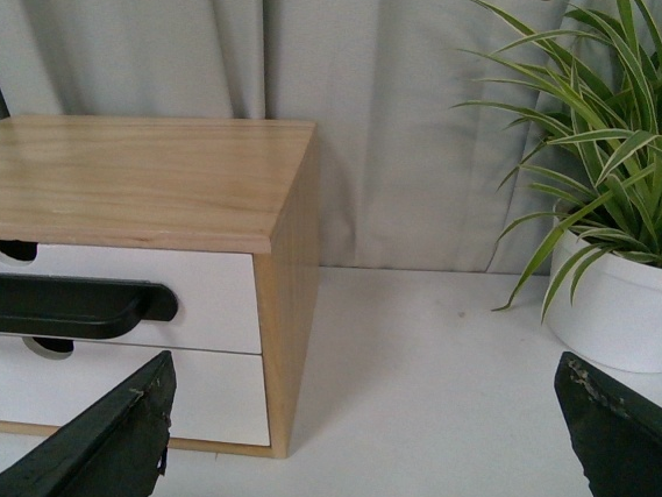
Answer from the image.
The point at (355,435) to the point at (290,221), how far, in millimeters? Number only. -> 205
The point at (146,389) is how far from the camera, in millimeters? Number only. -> 86
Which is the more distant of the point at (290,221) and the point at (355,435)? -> point at (355,435)
